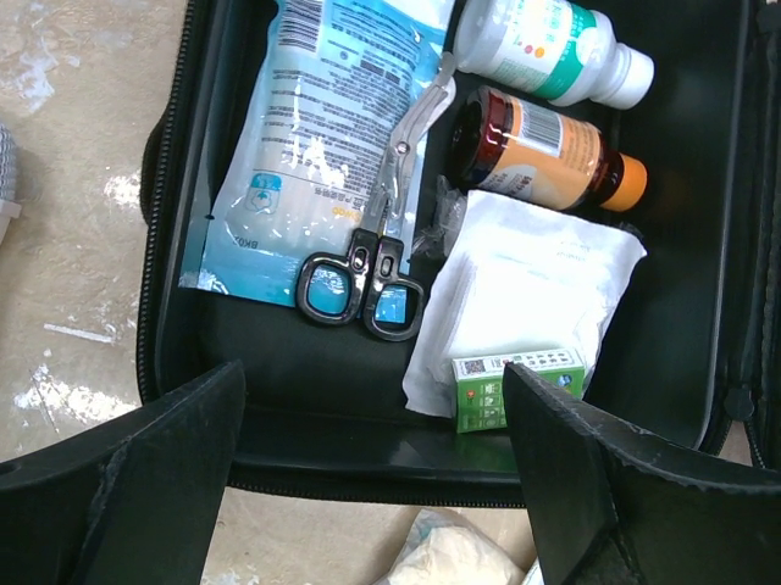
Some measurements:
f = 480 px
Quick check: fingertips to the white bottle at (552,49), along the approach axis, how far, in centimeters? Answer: 16.4 cm
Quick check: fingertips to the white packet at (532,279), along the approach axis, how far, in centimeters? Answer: 7.2 cm
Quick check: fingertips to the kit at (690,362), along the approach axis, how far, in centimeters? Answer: 3.7 cm
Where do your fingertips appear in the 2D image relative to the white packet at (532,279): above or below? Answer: Below
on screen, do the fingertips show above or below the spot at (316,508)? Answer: Above
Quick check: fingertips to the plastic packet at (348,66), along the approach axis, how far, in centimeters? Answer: 13.8 cm
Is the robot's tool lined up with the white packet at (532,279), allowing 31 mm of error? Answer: Nope
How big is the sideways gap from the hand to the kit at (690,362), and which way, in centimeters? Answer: 13.9 cm right
